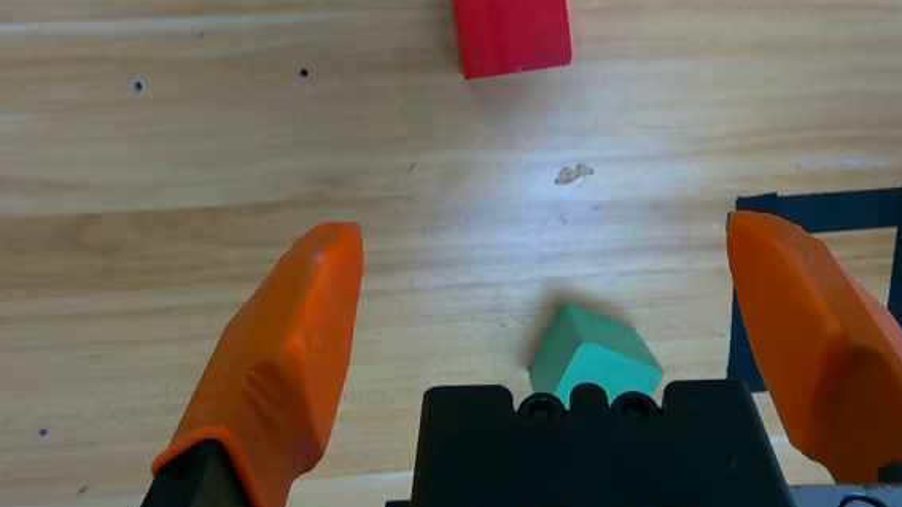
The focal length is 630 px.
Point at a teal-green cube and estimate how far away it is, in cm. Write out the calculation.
Location: (589, 347)
Endpoints: (545, 342), (655, 388)
Apparent size = √((655 − 545)² + (388 − 342)²) = 119 px
Actual size ≈ 5.3 cm
Depth = focal length × actual size / apparent size = 630 × 5.3 / 119 = 28.1 cm
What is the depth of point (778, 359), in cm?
11.4
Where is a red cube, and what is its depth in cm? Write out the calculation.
Location: (511, 8)
Endpoints: (456, 22), (567, 8)
Apparent size = √((567 − 456)² + (22 − 8)²) = 112 px
Actual size ≈ 4.0 cm
Depth = focal length × actual size / apparent size = 630 × 4.0 / 112 = 22.5 cm
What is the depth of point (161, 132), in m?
0.260
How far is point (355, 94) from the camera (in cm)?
26.4
